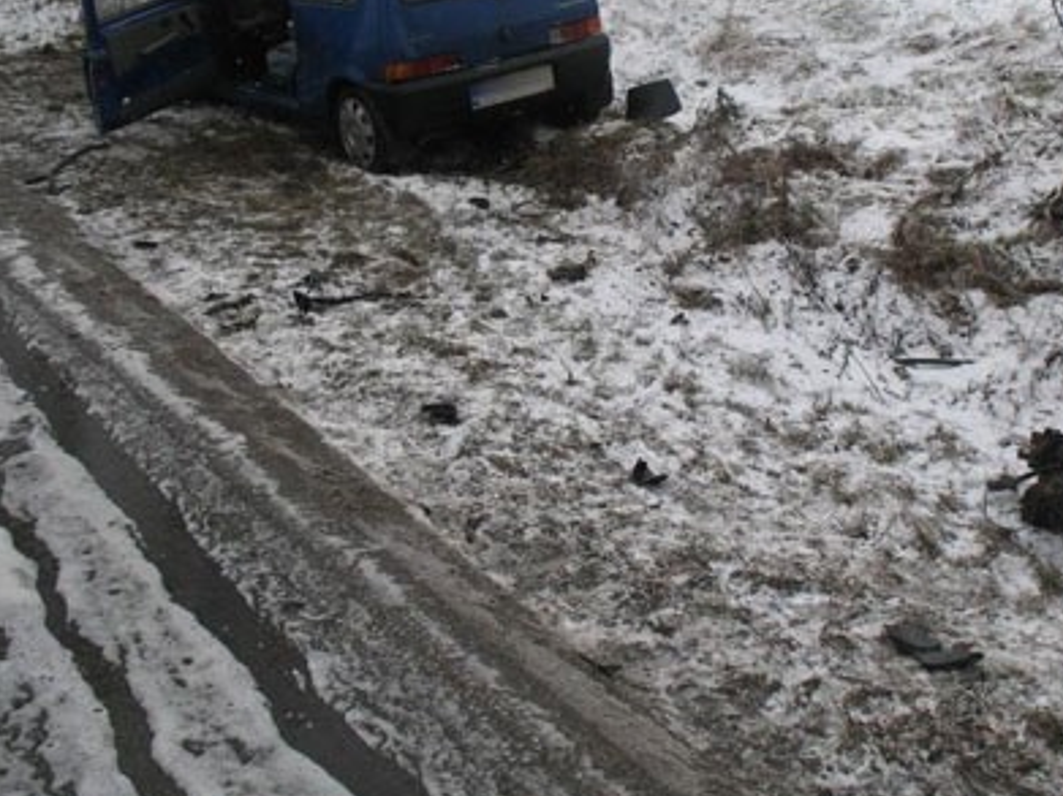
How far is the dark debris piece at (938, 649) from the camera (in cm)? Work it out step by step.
Opposite edges: (885, 626), (976, 665)
Real span ≈ 28.8 cm
Span in the image = √((976 - 885)² + (665 - 626)²) = 99 px
Focal length ≈ 1180 px
Distance = focal length · real span / span in the image = 1180 · 28.8 / 99 = 343.3 cm
